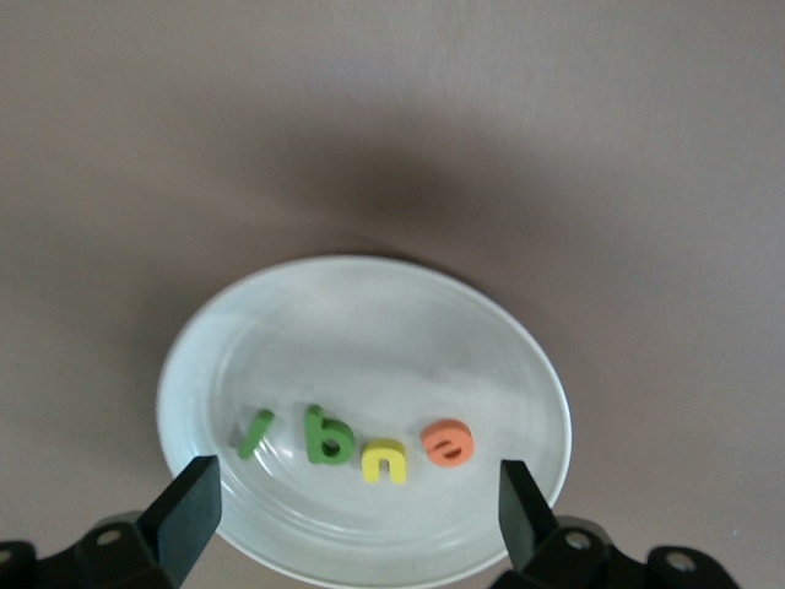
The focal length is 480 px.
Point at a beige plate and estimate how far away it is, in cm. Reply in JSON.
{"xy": [367, 296], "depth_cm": 22.0}
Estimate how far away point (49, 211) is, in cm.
22.2
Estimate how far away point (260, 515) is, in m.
0.266
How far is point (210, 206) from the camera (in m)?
0.215
